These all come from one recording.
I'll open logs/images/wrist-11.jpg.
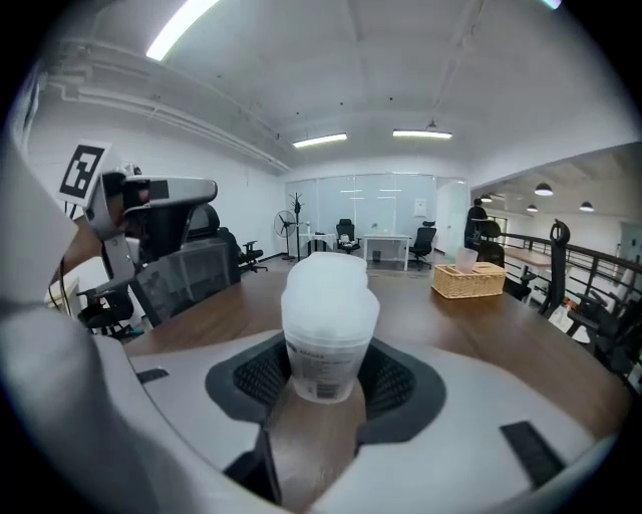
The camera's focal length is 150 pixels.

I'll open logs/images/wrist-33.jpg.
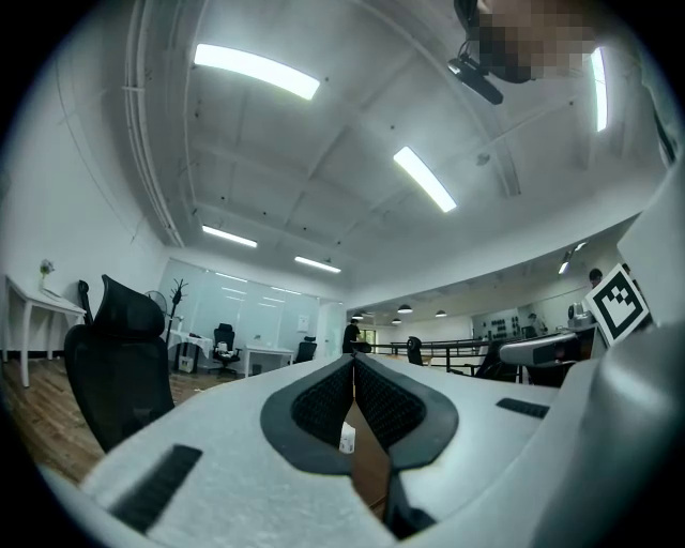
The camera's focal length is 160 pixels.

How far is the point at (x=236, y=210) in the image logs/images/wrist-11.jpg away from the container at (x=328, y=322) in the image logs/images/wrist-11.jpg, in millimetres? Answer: 3682 millimetres
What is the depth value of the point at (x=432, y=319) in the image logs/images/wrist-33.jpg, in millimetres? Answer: 5451 millimetres
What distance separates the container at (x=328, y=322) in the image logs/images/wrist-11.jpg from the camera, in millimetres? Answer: 76 millimetres
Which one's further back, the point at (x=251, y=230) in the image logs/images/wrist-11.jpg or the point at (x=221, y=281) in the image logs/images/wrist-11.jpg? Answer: the point at (x=251, y=230) in the image logs/images/wrist-11.jpg
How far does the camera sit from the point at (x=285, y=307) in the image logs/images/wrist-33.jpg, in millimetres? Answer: 4141 millimetres
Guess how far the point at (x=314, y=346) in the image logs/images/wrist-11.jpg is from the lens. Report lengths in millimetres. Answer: 77 millimetres
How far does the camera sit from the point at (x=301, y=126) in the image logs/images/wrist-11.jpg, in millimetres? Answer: 2899 millimetres
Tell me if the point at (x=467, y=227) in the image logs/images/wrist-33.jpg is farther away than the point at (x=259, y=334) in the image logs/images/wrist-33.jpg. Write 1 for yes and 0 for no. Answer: 0
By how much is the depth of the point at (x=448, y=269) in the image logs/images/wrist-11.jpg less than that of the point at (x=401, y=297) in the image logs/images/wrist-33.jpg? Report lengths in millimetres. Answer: 3197 millimetres
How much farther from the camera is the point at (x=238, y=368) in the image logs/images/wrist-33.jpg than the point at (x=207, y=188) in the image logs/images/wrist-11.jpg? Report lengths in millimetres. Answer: 2881 millimetres
